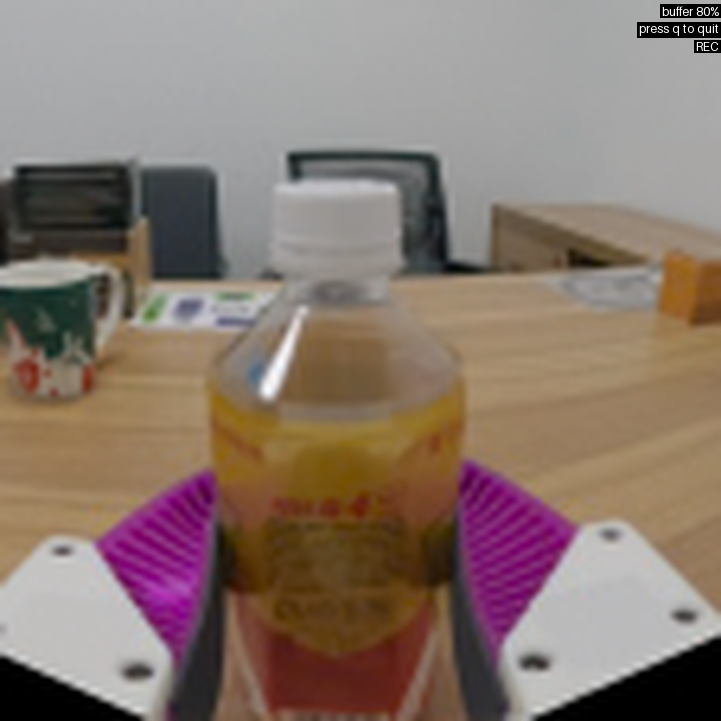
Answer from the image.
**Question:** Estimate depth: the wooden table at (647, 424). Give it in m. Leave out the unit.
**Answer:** 0.384

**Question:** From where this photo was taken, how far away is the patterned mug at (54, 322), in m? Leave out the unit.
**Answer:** 0.356

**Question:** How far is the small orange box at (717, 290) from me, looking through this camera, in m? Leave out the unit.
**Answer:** 0.578

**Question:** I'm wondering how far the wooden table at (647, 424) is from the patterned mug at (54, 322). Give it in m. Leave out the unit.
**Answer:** 0.441

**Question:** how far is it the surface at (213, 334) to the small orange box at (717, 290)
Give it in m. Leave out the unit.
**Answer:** 0.585

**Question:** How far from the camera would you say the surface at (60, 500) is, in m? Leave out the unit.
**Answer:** 0.277

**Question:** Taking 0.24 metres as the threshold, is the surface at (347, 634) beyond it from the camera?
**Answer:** No

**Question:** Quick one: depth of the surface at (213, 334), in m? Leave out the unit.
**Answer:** 0.540

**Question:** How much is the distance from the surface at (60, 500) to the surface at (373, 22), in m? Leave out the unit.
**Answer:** 1.774

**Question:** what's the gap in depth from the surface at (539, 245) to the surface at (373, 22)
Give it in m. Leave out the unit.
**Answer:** 0.208

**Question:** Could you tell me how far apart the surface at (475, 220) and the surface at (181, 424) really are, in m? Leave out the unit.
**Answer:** 1.745

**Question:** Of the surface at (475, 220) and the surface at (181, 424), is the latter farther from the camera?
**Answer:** No

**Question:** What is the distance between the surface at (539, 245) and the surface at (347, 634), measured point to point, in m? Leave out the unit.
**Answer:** 1.385

